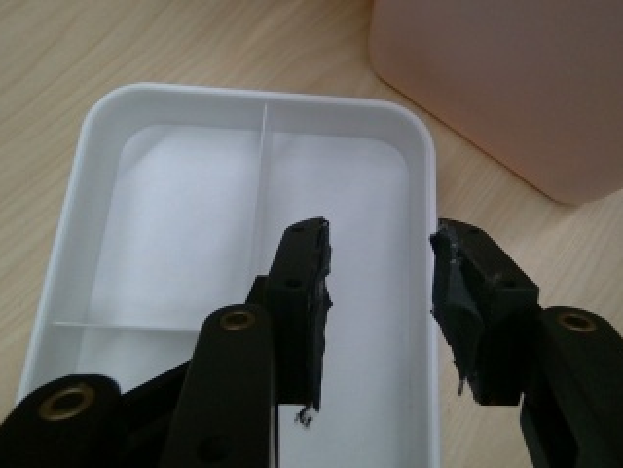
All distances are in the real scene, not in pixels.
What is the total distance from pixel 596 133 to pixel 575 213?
0.066m

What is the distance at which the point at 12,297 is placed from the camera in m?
0.202

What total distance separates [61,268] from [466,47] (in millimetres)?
192

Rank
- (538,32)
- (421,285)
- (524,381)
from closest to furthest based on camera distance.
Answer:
1. (524,381)
2. (538,32)
3. (421,285)

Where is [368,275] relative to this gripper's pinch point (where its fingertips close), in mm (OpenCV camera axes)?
(9, 14, 92)

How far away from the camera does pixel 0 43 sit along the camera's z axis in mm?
238

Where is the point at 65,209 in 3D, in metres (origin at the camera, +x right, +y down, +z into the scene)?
(-0.104, -0.010, 0.187)

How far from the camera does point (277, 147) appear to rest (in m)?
0.222

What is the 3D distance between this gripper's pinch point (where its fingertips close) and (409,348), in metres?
0.097

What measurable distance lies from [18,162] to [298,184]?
140 mm

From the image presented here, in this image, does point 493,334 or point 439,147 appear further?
point 439,147

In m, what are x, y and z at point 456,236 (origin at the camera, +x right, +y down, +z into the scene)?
(0.034, 0.001, 0.095)

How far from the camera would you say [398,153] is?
221 millimetres

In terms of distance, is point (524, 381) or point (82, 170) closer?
point (524, 381)

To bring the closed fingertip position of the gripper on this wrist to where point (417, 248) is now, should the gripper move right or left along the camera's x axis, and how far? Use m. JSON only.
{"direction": "right", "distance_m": 0.032}

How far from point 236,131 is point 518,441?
7.97 inches

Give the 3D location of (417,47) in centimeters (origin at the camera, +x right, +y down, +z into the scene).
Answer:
(4.9, -8.5, 18.9)

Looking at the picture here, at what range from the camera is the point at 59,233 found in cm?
18.4

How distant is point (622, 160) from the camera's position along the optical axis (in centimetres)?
16.1

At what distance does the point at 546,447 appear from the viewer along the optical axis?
65 mm

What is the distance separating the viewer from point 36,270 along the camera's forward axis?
0.205m

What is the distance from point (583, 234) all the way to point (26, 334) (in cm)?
27.2

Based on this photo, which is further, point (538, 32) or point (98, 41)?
point (98, 41)

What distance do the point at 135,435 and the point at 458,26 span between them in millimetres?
173

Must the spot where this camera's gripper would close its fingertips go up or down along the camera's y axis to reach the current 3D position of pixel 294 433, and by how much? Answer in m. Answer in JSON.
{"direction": "down", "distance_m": 0.080}

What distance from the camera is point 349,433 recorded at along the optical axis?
0.184m

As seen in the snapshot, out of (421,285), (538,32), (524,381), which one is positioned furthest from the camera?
(421,285)
